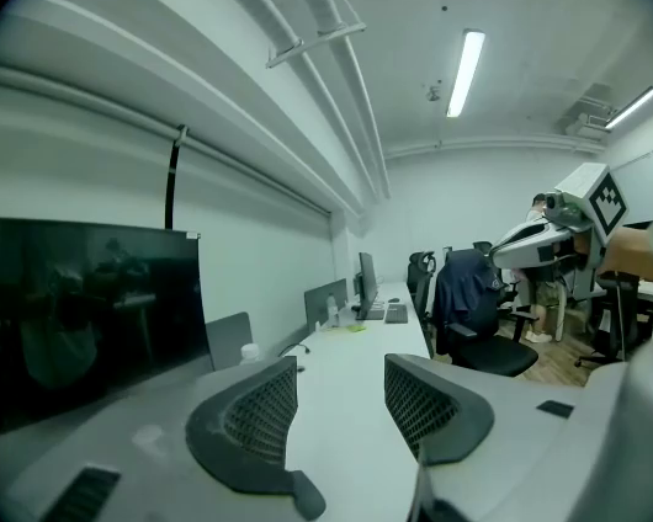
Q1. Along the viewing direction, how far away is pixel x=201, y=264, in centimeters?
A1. 72.0 cm

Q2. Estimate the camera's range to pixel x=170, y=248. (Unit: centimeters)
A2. 26.9 cm

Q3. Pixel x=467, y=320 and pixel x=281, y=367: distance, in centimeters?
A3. 147.5 cm

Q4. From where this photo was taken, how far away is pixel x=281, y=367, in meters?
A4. 0.096 m

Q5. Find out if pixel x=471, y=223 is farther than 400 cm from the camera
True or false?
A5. false

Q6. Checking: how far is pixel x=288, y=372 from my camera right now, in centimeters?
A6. 9.8 cm

